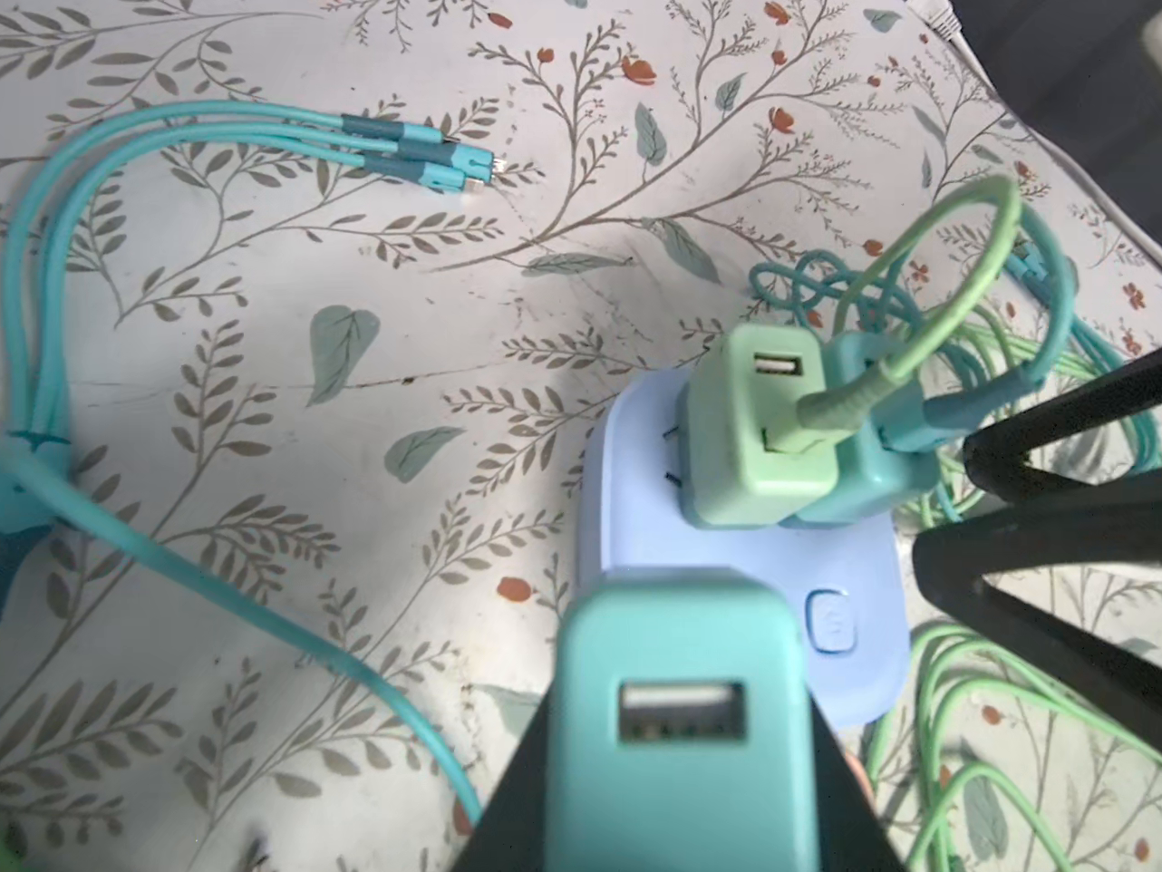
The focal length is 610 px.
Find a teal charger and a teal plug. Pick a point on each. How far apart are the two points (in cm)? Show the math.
Teal charger: pixel (886, 476), depth: about 14.7 cm
Teal plug: pixel (681, 774), depth: about 5.8 cm
Offset in the image plane: about 5.1 cm
Depth offset = 14.7 - 5.8 = 8.9 cm
Total distance = sqrt(offset in the image plane^2 + depth offset^2) = sqrt(5.1^2 + 8.9^2) = 10.3 cm
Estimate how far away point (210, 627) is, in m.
0.152
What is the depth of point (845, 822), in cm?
6.2
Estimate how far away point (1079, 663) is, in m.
0.125
